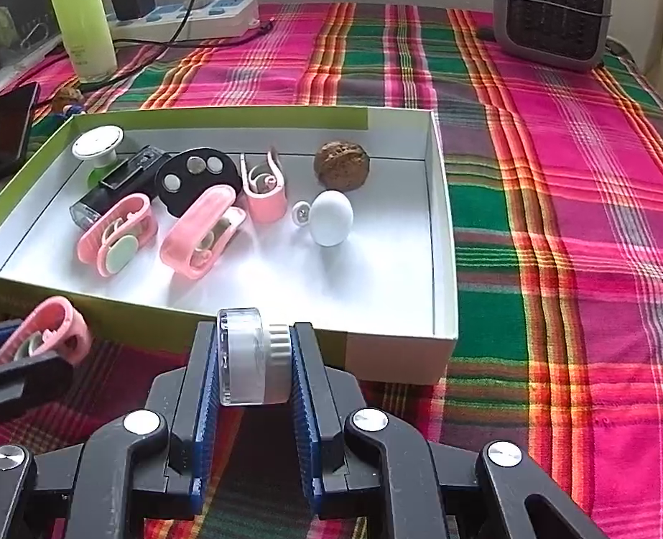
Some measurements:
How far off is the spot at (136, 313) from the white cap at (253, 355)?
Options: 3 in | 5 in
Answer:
3 in
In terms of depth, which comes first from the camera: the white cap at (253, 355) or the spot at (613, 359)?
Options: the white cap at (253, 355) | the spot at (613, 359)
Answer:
the white cap at (253, 355)
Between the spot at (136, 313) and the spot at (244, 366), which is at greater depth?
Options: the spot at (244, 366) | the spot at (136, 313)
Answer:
the spot at (136, 313)
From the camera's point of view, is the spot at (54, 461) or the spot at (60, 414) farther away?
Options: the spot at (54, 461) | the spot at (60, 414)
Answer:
the spot at (60, 414)
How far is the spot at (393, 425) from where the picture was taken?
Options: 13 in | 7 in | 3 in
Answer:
3 in
